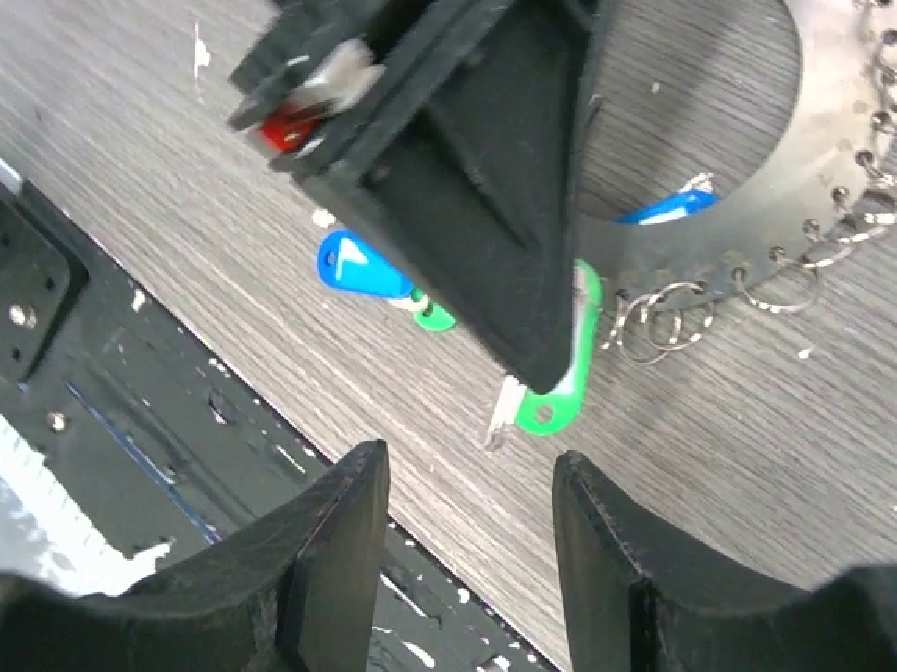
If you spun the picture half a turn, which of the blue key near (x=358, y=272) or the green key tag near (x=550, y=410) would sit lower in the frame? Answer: The blue key
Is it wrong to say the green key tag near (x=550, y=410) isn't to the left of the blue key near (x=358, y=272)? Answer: No
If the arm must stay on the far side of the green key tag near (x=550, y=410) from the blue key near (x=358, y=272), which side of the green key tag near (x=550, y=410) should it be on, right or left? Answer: Right
